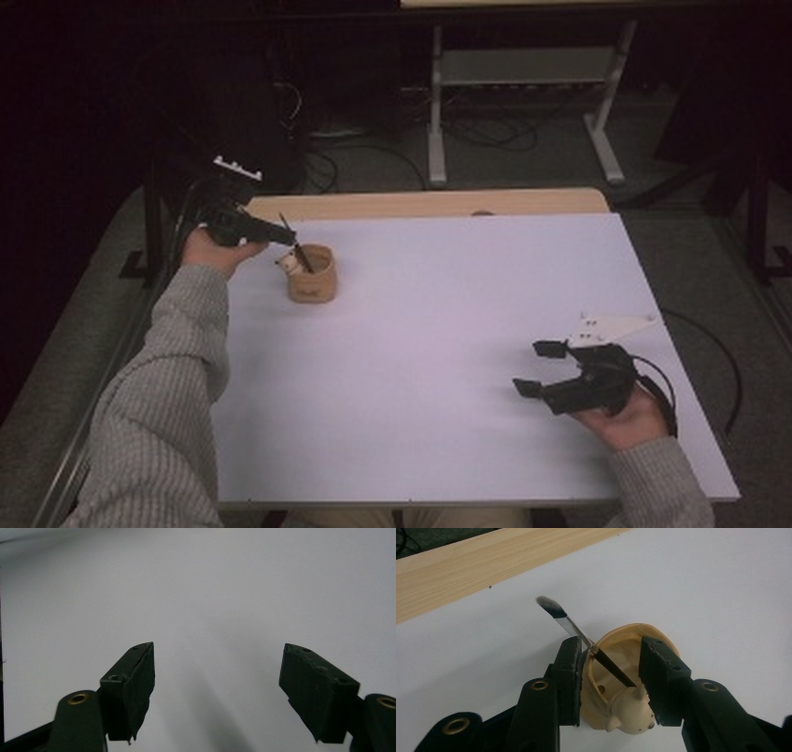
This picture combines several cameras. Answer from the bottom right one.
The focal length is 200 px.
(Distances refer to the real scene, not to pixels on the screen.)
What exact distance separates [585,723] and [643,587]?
189mm

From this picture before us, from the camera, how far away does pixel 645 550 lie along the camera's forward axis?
0.304 m

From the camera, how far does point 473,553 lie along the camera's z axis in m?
0.268

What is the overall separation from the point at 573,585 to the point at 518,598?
0.226ft

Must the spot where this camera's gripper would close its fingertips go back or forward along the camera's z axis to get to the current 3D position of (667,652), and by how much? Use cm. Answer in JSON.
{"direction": "back", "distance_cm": 2.6}

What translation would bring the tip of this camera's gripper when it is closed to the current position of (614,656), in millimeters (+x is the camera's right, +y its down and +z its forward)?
(12, 9, 99)

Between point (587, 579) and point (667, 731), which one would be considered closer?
point (667, 731)

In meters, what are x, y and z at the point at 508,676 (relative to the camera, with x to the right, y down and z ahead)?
(-0.086, 0.037, 0.203)

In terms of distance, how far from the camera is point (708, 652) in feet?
0.860

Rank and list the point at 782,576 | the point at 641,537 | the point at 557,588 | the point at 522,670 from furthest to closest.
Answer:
1. the point at 782,576
2. the point at 641,537
3. the point at 557,588
4. the point at 522,670

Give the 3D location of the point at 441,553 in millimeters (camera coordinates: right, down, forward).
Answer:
(-196, -111, 258)

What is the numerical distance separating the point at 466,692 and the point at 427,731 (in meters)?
0.041

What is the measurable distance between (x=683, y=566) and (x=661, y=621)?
11.0cm

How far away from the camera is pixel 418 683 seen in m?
0.186

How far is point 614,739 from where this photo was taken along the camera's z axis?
0.202 meters

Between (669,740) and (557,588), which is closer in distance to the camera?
(669,740)

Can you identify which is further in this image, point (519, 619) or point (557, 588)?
point (557, 588)

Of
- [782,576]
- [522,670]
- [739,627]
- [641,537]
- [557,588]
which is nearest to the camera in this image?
[522,670]

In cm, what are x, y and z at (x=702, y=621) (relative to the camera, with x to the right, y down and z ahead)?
(15.0, -2.7, 27.9)

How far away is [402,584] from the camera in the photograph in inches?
9.24

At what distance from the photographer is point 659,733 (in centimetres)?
21.3

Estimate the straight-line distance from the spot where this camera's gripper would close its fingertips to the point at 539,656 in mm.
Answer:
124

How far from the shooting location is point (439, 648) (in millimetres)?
200

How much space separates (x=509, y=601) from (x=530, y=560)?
0.086m

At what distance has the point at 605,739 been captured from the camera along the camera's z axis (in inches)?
7.88

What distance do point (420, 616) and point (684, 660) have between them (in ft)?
0.978

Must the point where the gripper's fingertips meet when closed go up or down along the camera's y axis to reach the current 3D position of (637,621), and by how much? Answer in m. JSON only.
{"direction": "up", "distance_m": 0.031}
